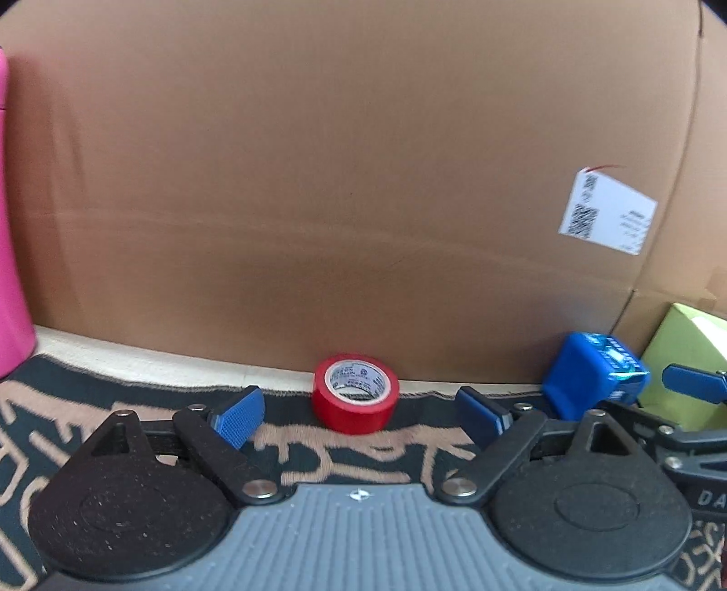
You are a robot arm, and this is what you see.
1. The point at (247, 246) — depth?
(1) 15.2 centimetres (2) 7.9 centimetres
1
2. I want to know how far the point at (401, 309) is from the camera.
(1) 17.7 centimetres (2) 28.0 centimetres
1
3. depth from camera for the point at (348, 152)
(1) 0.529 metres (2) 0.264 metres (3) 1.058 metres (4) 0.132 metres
4
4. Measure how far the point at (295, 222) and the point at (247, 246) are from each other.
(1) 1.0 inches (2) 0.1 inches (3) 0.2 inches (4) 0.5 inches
1
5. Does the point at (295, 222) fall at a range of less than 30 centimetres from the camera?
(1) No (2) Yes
2
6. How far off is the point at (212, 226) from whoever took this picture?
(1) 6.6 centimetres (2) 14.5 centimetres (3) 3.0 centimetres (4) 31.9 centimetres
2
